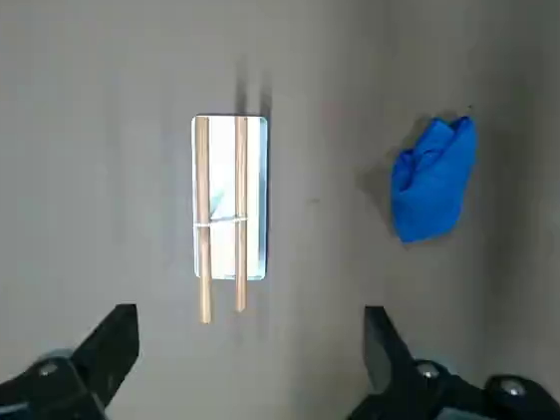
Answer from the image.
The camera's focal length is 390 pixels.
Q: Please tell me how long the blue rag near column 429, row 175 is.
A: about 174 mm
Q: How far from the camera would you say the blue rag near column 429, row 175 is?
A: about 521 mm
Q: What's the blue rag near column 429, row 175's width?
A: about 98 mm
